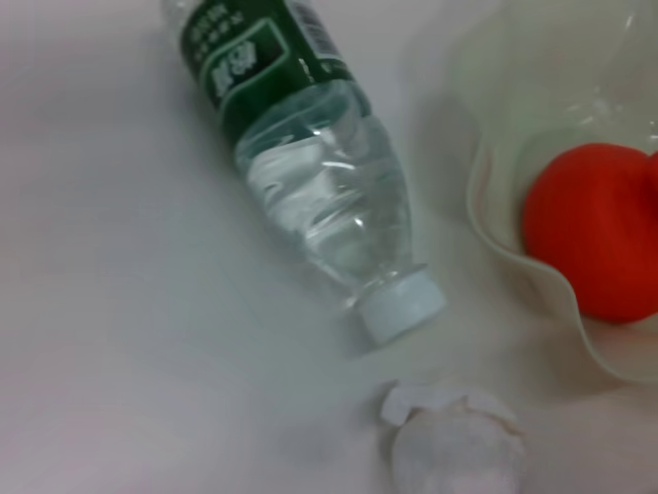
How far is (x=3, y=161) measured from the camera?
253 mm

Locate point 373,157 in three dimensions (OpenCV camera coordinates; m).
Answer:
(0.014, -0.034, 0.235)

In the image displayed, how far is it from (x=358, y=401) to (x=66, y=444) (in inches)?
4.32

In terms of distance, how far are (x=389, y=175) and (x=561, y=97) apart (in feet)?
0.54

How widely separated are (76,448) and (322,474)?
0.294 feet

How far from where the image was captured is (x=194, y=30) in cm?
25.1

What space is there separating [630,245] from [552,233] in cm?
3.2

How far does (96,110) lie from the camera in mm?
274

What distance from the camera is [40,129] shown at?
263 millimetres

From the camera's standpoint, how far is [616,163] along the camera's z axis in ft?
0.90

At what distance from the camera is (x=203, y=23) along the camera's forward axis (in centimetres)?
24.8

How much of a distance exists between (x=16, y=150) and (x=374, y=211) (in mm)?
149

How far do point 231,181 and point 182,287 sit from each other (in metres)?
0.06

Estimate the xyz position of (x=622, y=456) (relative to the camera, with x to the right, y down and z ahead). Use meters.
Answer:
(0.128, 0.093, 0.281)

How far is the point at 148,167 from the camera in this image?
270mm

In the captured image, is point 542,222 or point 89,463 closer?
point 89,463

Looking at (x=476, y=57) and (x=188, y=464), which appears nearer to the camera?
(x=188, y=464)

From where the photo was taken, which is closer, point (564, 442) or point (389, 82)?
point (564, 442)

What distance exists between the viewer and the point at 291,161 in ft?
0.77

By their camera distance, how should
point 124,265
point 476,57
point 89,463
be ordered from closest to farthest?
1. point 89,463
2. point 124,265
3. point 476,57

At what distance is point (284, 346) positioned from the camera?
0.842ft

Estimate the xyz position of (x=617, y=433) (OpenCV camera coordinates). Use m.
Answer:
(0.127, 0.084, 0.285)

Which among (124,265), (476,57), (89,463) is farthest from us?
(476,57)
